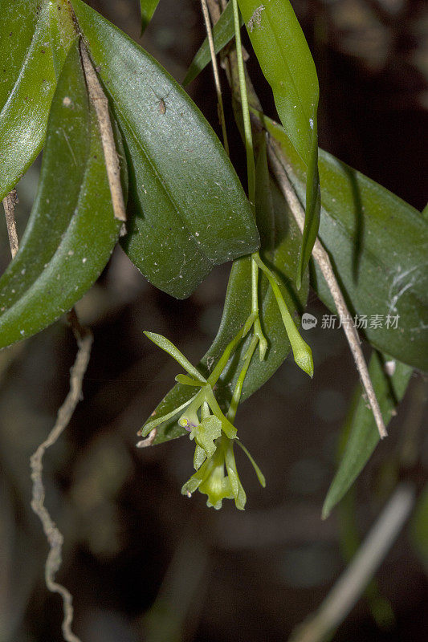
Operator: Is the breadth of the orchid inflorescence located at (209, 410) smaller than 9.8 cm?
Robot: yes
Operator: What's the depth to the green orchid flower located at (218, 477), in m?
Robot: The depth is 0.153 m.
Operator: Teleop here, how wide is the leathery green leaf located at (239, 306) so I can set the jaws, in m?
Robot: Approximately 0.020 m.
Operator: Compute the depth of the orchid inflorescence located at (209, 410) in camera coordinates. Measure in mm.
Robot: 146 mm from the camera.
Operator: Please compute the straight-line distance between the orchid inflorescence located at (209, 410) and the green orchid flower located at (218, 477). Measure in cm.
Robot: It's about 1.9 cm.
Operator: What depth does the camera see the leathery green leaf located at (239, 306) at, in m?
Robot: The camera is 0.163 m from the leathery green leaf located at (239, 306).
